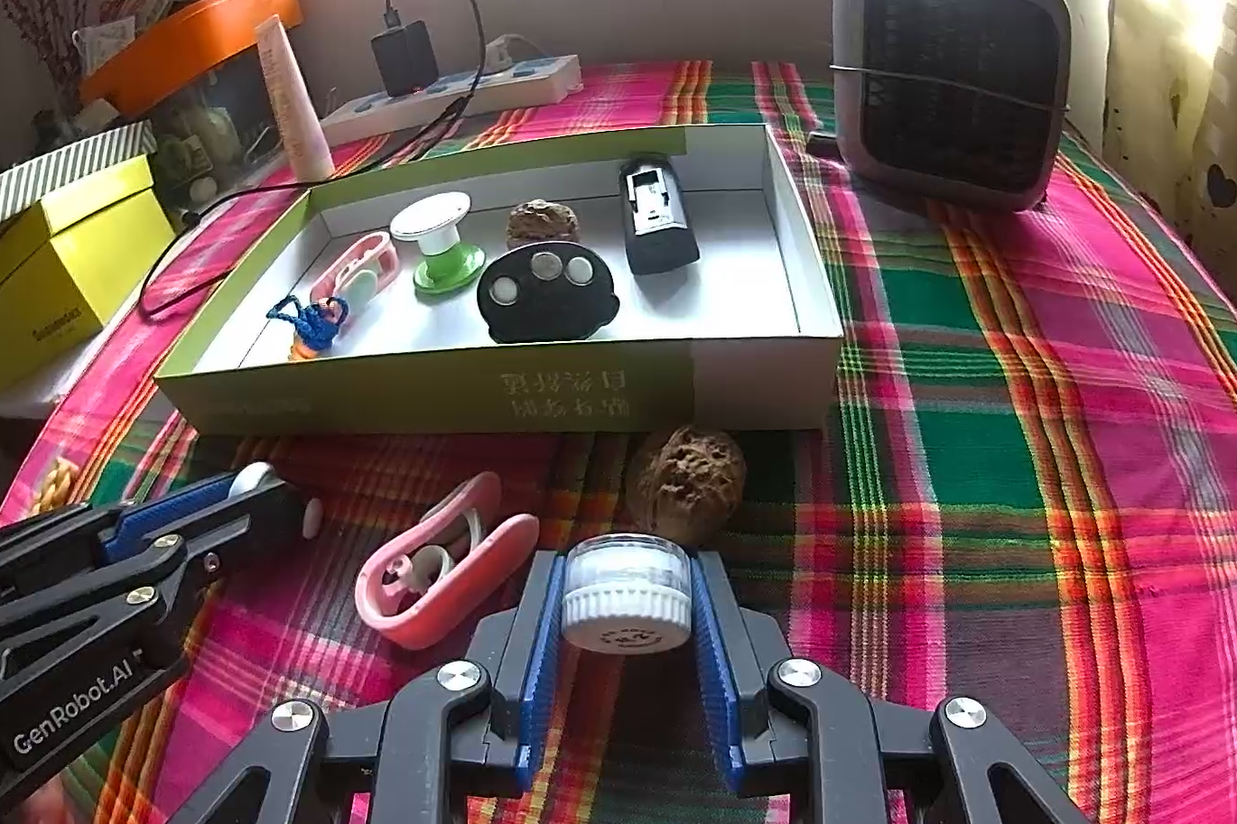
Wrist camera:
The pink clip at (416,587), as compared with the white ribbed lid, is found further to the left in the image.
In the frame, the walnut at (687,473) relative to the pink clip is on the right.
